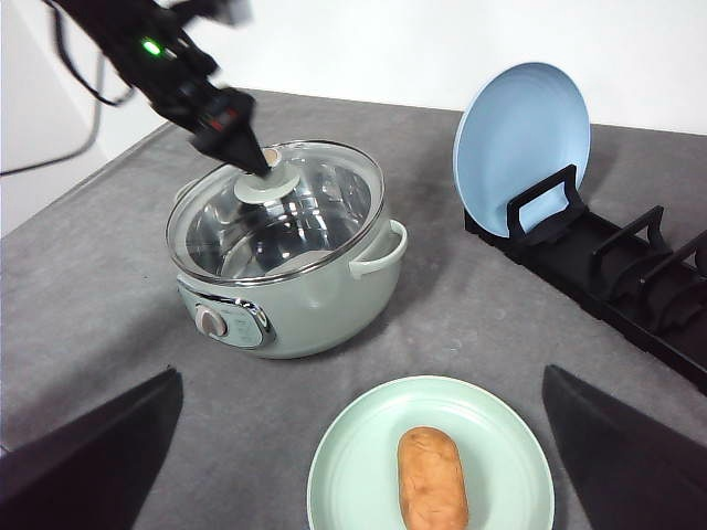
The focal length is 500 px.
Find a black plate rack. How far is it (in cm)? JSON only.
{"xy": [622, 260], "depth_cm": 55.7}
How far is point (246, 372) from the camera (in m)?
0.56
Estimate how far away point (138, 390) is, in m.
0.11
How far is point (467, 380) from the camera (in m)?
0.50
